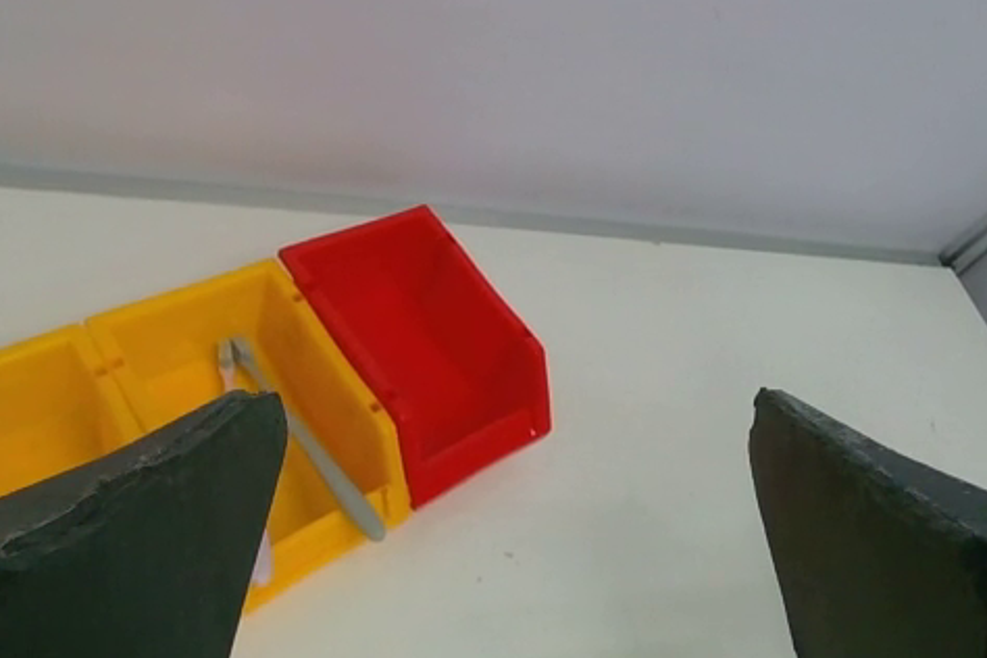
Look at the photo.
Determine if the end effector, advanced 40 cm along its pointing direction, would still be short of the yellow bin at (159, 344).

no

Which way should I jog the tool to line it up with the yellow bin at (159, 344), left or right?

Left for the yellow bin at (159, 344).

